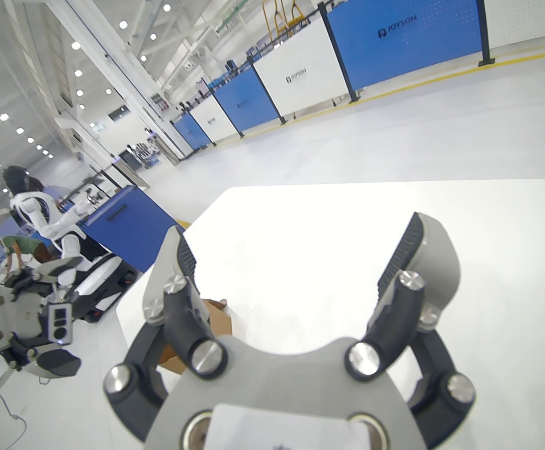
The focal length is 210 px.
camera-to-pixel [325, 287] distance (inches) = 14.4
far object pixel [476, 111] vs the carton = pixel [476, 111]
